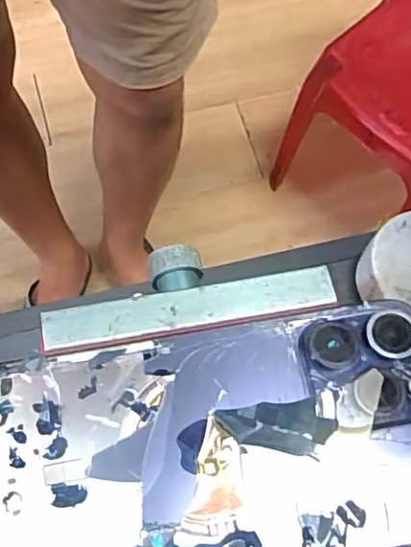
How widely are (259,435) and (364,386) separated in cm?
3.7

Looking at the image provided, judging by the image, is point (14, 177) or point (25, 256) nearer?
point (14, 177)

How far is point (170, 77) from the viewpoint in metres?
0.661

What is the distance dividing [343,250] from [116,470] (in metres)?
0.167

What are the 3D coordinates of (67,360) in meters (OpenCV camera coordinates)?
(-0.046, 0.029, 0.189)

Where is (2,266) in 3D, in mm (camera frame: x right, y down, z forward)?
(-389, -13, 1108)

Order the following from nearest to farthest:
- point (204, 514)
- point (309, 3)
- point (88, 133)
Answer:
point (204, 514)
point (88, 133)
point (309, 3)

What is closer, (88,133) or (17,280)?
(17,280)

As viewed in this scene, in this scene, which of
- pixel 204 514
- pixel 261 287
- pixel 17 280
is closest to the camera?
pixel 204 514

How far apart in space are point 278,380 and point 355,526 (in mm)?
49

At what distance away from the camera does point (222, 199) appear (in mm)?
1187

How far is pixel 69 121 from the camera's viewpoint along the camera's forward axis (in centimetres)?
129.8

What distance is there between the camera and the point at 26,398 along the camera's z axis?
18.2cm

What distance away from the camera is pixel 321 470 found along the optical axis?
178 mm

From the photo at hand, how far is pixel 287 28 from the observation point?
1.402 m

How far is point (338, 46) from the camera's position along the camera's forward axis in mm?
985

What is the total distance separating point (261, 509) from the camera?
0.563ft

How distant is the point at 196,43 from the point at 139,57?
8.1cm

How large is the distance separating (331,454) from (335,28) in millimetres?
1391

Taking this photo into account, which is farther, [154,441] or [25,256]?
[25,256]

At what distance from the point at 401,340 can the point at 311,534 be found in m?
0.068

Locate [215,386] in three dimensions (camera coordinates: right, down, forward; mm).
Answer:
(3, 37, 188)

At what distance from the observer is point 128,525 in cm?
16.6
